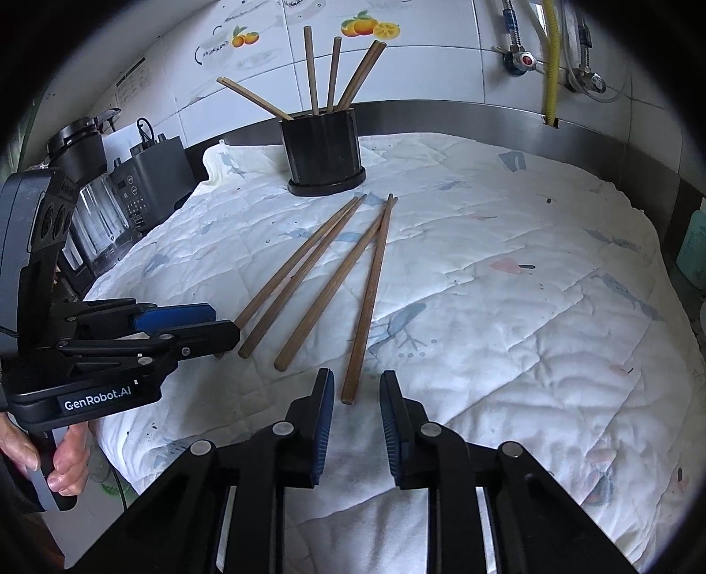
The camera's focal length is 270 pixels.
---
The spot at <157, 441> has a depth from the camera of 11.4 cm.
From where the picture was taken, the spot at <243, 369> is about 14.7 cm away.
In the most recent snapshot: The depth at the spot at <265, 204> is 34.1 cm.
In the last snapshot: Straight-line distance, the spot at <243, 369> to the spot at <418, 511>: 12.0 cm.
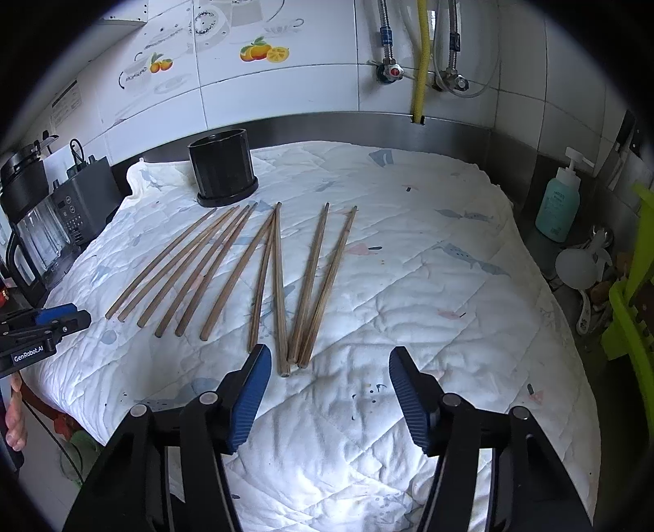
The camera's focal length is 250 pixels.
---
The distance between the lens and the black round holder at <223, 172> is 33.9 cm.
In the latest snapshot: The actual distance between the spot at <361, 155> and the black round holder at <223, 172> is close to 25.5 cm.
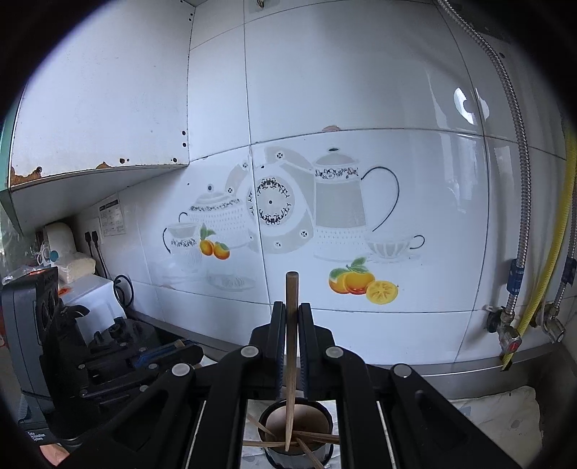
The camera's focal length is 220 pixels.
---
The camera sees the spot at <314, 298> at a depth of 32.1 cm.
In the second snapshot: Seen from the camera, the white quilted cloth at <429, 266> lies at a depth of 23.6 cm.
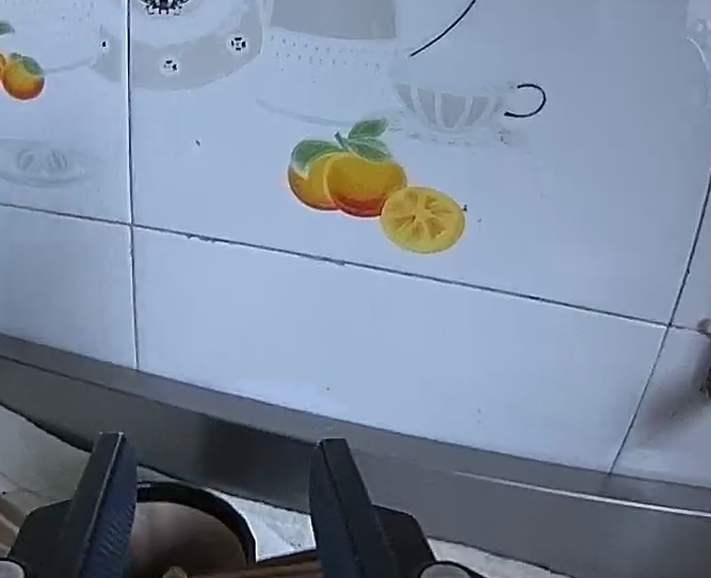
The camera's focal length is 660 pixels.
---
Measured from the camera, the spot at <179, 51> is 33.3 cm away.
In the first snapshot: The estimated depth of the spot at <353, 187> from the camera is 34.0 cm.
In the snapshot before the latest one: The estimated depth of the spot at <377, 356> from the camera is 31.4 cm.
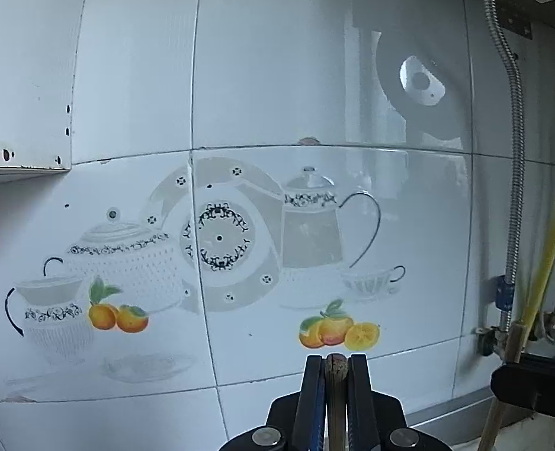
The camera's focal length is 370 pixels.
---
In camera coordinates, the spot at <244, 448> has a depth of 7.1 cm.
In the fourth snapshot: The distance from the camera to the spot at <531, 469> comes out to 39.1 cm.
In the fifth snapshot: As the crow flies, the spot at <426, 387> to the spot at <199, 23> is 52.5 cm.
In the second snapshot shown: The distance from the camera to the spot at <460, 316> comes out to 19.2 cm.
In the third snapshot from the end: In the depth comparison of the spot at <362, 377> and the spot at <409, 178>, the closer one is the spot at <362, 377>.
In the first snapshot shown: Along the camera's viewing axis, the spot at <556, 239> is 20.1 cm out.
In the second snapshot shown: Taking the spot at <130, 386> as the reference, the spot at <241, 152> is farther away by 18.9 cm.
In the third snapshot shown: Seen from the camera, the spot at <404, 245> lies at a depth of 25.6 cm.
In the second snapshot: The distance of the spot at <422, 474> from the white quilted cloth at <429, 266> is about 18.7 cm.
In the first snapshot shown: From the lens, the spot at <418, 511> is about 8.4 cm away.
